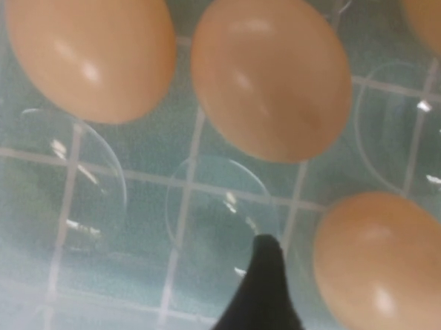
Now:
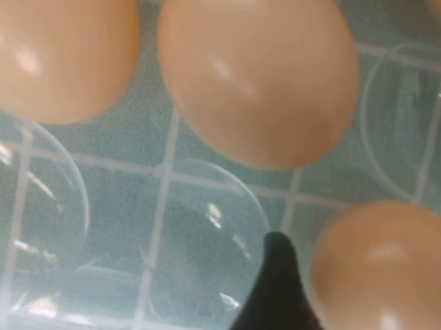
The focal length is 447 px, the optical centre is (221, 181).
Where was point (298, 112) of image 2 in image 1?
[301, 114]
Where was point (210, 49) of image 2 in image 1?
[231, 64]
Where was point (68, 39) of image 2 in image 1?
[120, 56]
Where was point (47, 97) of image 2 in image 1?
[101, 102]
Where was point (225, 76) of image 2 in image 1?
[242, 85]
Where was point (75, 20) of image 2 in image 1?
[125, 41]
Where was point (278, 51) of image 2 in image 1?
[285, 65]
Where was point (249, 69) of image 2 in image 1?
[262, 79]
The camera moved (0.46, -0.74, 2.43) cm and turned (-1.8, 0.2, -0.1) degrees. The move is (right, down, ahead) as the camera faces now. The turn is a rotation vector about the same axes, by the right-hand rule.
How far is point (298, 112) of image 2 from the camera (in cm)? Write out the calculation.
Same point in image 1: (301, 114)
Lens distortion: small
Corrected for the turn = (301, 114) rotated by (1.8, -0.2, 0.1) degrees = (300, 100)
Disparity in y = 100 - 112 = -12 px
Pixels from centre = 100 - 181 = -81 px
Depth = (focal length × move down - pixels from centre × move ahead) / disparity = (447 × (-0.74) - (-81) × 2.43) / (-12) = (-330.78 - (-196.83)) / (-12) = -133.95 / (-12) = 11.2 cm
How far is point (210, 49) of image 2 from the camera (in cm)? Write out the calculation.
Same point in image 1: (231, 64)
Lens distortion: small
Corrected for the turn = (231, 64) rotated by (1.8, -0.2, 0.1) degrees = (230, 49)
Disparity in x = 230 - 210 = 20 px
Pixels from centre = 230 - 221 = 9 px
Depth = (focal length × move right - pixels from centre × move ahead) / disparity = (447 × 0.46 - 9 × 2.43) / 20 = (205.62 - 21.87) / 20 = 183.75 / 20 = 9.2 cm
